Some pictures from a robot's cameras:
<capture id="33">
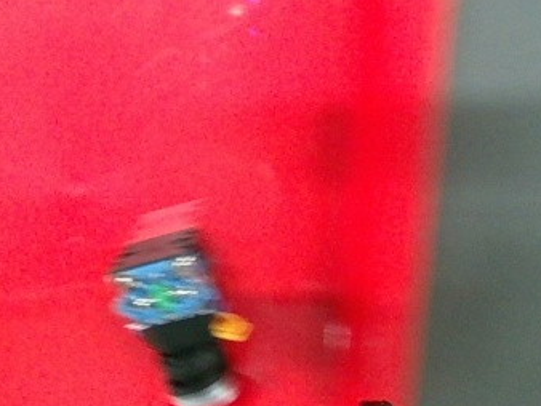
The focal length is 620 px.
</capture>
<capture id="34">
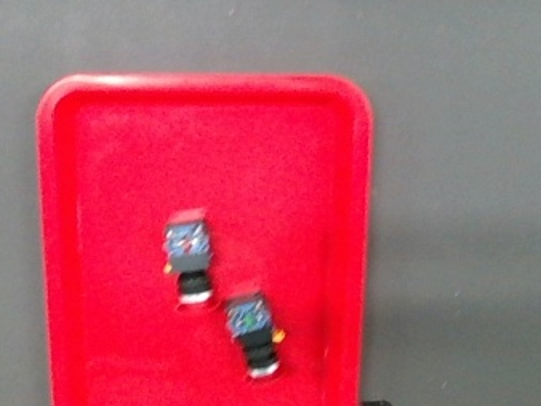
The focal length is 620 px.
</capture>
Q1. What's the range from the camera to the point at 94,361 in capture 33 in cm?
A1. Roughly 26.7 centimeters.

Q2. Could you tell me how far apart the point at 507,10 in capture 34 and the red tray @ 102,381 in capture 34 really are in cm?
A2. Roughly 46.5 centimeters.

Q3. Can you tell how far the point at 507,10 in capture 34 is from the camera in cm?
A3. Roughly 50.8 centimeters.

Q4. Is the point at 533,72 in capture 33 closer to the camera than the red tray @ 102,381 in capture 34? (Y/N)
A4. Y.

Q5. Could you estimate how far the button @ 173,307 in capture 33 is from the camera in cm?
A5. Roughly 23.3 centimeters.

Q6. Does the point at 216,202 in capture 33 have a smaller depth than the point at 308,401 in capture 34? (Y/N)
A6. Y.

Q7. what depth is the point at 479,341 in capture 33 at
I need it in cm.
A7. Roughly 26.5 centimeters.

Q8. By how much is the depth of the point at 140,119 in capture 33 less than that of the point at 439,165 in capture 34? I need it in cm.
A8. 29.6 centimeters.

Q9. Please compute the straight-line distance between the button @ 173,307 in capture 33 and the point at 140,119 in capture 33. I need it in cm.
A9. Roughly 7.3 centimeters.

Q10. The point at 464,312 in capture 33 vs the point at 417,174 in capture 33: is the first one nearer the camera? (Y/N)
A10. N.

